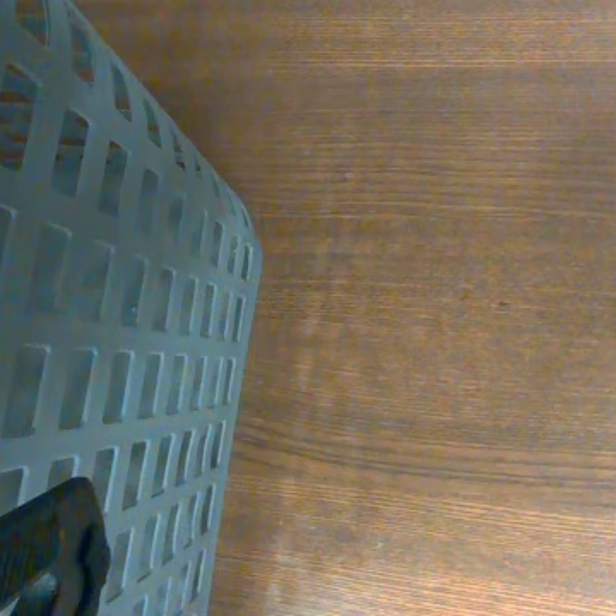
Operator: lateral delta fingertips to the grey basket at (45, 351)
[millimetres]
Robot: Approximately 102mm to the left.
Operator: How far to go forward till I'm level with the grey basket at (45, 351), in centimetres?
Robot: 7.6cm more.
